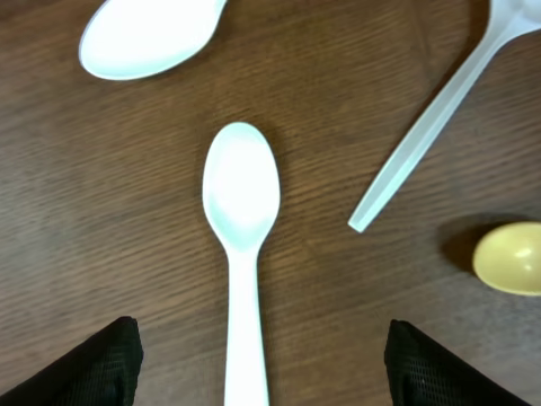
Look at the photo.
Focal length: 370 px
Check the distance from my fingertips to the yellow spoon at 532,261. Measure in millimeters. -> 134 mm
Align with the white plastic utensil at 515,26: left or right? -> right
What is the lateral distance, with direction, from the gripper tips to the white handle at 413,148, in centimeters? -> right 6.7 cm
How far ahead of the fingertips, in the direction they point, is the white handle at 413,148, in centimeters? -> 8.7 cm
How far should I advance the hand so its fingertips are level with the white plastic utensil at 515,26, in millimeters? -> 100 mm
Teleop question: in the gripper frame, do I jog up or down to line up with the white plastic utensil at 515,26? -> up
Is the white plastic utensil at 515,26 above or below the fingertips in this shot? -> above
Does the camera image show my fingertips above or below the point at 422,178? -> below
